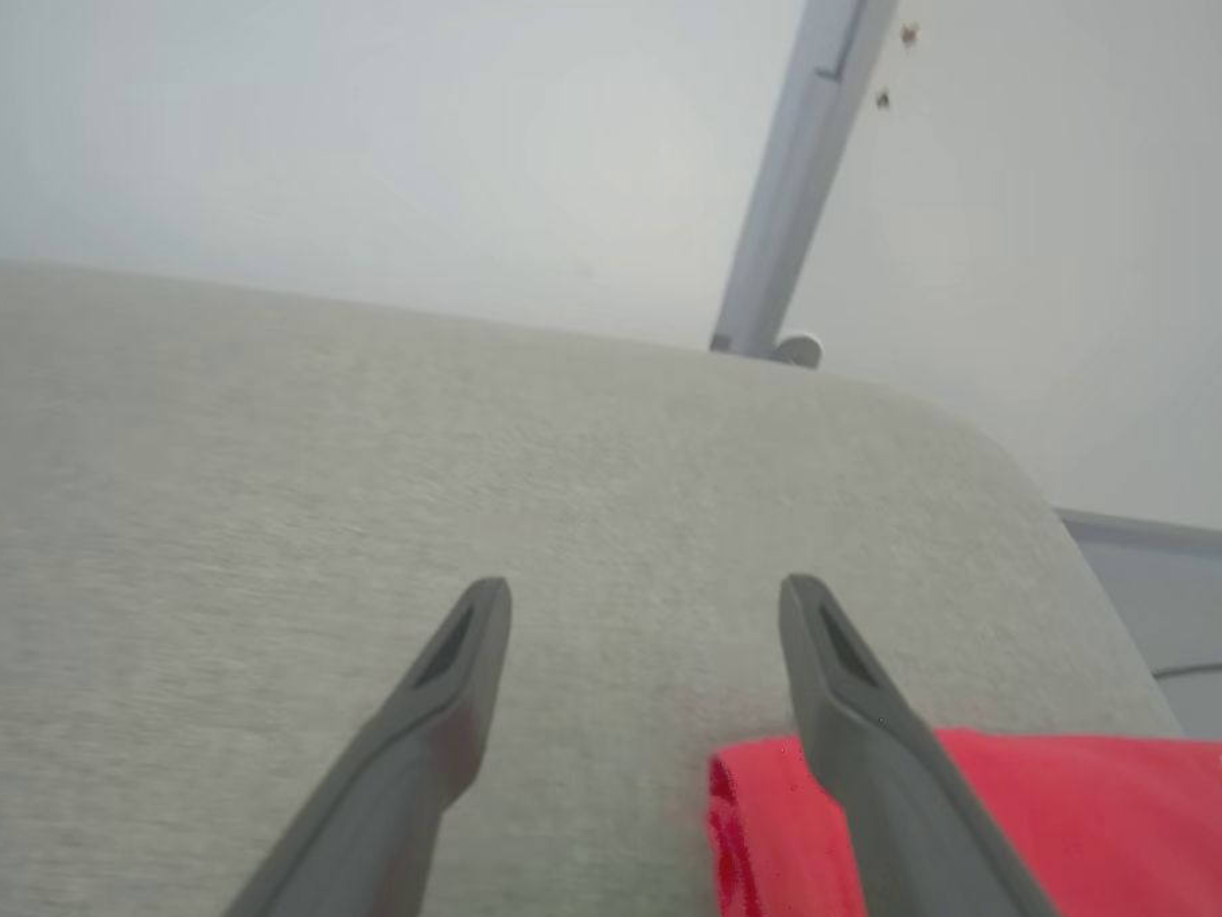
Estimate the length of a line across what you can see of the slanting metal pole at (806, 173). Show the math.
True size ≈ 5.5 cm
Endpoints: (763, 160), (831, 182)
Size in pixels = √((831 − 763)² + (182 − 160)²) = 71 px
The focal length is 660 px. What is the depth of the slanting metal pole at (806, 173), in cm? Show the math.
Depth = focal length × true size / size in pixels = 660 × 5.5 / 71 = 51.1 cm
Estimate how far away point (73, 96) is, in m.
0.39
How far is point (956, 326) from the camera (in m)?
0.60
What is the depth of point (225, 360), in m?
0.29
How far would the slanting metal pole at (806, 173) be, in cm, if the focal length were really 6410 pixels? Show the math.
Depth = focal length × true size / size in pixels = 6410 × 5.5 / 71 = 496.5 cm
